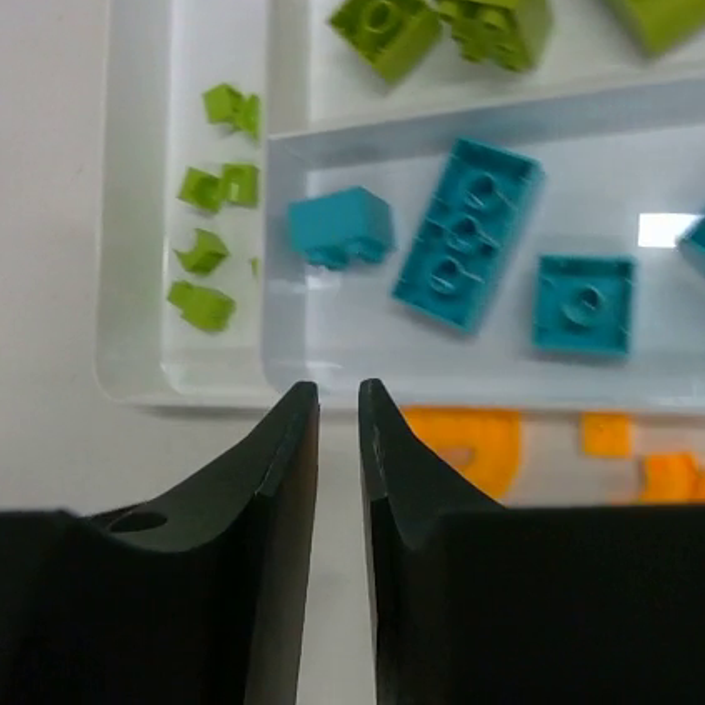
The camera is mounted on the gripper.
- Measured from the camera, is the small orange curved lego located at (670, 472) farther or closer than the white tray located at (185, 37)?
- closer
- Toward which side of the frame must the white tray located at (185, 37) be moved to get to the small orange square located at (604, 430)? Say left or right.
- right
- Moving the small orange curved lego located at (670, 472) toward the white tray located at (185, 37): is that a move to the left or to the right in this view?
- left
